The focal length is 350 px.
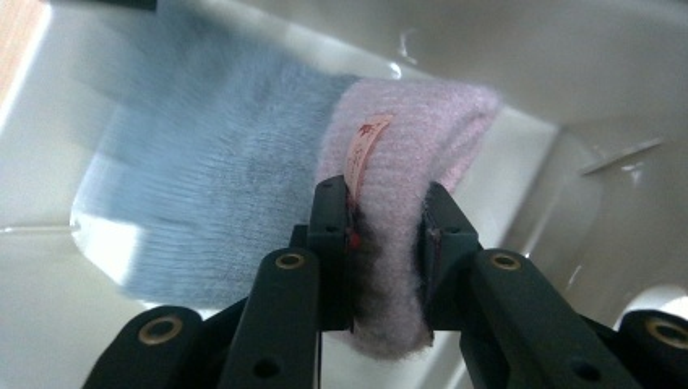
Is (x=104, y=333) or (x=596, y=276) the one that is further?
(x=104, y=333)

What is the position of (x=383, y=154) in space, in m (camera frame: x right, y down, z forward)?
(0.011, -0.011, 0.100)

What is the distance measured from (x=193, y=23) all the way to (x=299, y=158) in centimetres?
11.0

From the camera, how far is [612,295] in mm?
130

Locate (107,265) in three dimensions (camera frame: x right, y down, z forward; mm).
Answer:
(-138, 41, 204)

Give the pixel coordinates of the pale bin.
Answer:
[567,65]

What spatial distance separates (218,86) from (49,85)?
83 millimetres

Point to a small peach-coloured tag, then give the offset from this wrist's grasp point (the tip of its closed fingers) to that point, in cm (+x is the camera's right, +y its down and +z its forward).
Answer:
[362,153], offset (-0.4, -2.0, -1.0)

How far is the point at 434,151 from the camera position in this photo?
0.098m

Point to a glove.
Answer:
(268, 195)

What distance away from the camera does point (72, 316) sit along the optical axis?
0.164 m

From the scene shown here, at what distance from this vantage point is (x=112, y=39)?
0.629 feet

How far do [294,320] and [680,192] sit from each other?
150 millimetres

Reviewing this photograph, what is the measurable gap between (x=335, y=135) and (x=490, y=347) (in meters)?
0.086

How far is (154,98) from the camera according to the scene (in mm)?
205

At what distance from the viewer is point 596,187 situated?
0.135 meters

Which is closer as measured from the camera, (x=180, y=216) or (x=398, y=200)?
(x=398, y=200)

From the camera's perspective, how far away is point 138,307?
191 mm

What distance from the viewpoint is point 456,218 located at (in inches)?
3.28
